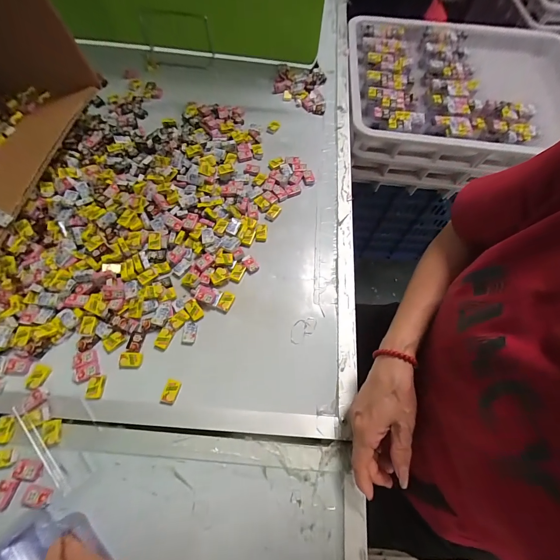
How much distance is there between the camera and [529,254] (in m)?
0.217

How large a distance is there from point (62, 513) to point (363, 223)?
0.992 meters

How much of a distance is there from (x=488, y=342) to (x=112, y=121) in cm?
68.3

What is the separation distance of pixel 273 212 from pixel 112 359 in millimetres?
314

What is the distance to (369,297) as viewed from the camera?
1221 millimetres

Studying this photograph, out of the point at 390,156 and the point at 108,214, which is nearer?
the point at 108,214

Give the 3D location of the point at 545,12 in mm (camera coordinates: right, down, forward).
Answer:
(1100, -1109, 1172)

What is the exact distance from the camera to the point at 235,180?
492 mm

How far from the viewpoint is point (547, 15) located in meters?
1.171

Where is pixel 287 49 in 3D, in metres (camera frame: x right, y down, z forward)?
(0.021, -0.618, 0.760)

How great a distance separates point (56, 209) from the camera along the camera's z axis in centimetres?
43.1

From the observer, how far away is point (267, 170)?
516mm

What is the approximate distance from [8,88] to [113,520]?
0.778 m

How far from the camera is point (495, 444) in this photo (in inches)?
7.81

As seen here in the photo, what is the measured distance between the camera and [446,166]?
726 mm

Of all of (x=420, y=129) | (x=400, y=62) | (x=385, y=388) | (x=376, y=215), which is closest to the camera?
(x=385, y=388)

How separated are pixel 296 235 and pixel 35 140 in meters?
0.459

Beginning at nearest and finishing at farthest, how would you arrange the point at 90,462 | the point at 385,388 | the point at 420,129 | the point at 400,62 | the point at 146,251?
the point at 385,388
the point at 90,462
the point at 146,251
the point at 420,129
the point at 400,62

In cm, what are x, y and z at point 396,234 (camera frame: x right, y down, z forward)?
(45.1, -17.5, 109.4)

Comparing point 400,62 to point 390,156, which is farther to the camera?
point 400,62

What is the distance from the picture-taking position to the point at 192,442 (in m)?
0.336

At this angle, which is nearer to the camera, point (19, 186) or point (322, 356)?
point (322, 356)

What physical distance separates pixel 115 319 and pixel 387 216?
2.951 feet
